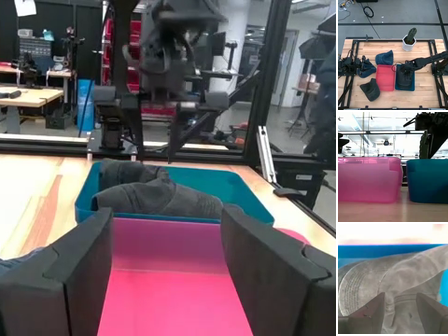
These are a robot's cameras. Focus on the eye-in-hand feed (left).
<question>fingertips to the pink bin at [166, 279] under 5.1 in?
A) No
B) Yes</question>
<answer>A)</answer>
